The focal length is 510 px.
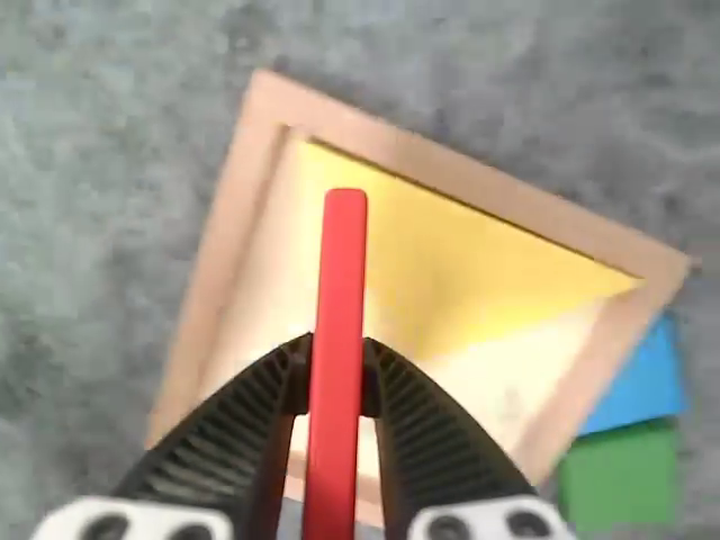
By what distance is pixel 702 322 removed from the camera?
0.148 m

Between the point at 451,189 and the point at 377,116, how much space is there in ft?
0.089

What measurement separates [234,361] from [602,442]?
11.6 cm

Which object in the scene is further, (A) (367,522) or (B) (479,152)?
(A) (367,522)

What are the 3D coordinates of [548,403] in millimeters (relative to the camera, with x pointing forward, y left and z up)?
(155, -59, -42)

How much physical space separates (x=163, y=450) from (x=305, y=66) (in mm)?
95

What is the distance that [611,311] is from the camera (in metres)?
0.143

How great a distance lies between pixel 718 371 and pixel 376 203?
4.58 inches

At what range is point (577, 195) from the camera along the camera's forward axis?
137 mm

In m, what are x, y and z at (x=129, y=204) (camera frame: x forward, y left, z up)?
(0.146, 0.064, 0.017)

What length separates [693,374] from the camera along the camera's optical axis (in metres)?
0.154

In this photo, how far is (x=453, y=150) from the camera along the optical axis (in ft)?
0.442

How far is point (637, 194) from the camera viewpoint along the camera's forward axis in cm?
13.6

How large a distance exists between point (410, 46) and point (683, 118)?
0.233 ft

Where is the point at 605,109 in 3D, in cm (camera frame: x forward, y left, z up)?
(12.9, -6.3, 3.9)

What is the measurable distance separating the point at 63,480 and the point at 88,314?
0.070 metres

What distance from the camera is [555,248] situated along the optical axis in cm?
13.2

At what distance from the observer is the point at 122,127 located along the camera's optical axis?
13.9 centimetres

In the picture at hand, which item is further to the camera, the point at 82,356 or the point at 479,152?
the point at 82,356

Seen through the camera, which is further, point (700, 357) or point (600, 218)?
point (700, 357)

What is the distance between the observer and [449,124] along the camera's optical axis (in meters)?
0.132
